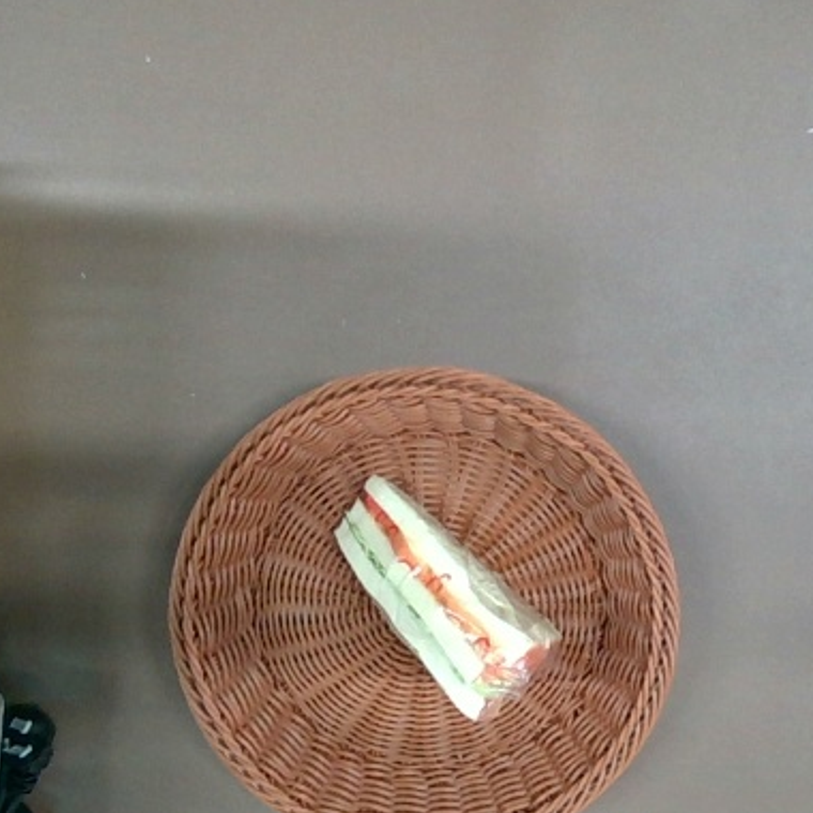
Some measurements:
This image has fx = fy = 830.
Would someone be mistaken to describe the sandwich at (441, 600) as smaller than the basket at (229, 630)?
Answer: no
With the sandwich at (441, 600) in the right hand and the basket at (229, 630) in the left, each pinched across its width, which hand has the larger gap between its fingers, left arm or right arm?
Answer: left arm
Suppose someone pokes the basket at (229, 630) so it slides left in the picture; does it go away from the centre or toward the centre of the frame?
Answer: away from the centre
